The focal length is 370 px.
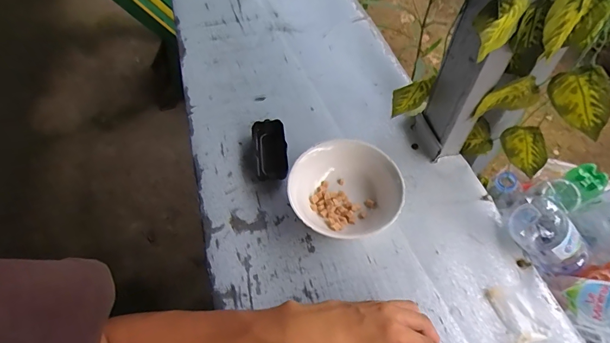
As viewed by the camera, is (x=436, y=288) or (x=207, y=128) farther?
(x=207, y=128)

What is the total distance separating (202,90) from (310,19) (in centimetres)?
30.9

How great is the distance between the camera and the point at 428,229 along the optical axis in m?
0.519

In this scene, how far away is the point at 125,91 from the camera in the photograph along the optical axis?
1.677 m

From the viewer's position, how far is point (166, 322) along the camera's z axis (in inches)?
15.45

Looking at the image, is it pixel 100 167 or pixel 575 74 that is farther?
pixel 100 167

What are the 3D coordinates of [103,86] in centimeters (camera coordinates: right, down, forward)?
(-91.1, -38.6, 165.6)

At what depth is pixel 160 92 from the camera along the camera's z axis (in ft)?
5.566

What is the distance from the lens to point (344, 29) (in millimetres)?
794

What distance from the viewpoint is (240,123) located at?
0.629m

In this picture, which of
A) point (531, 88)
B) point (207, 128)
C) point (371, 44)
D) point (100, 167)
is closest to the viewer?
point (531, 88)

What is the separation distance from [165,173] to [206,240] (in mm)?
987

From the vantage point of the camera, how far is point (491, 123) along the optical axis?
54.9cm

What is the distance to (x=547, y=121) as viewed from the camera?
1.916 m

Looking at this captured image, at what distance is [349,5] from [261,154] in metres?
0.447

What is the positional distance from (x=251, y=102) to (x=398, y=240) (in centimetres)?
35.6

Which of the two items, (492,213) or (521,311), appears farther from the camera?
(492,213)

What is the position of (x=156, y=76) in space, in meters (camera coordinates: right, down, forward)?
(-0.694, -0.445, 1.714)

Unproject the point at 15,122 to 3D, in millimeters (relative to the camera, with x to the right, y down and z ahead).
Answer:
(-1243, -211, 1574)

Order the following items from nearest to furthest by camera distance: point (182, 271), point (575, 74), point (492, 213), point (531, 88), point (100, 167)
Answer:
point (575, 74), point (531, 88), point (492, 213), point (182, 271), point (100, 167)

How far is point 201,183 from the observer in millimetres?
567

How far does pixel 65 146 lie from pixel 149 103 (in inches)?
15.03

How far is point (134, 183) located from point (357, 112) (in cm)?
101.6
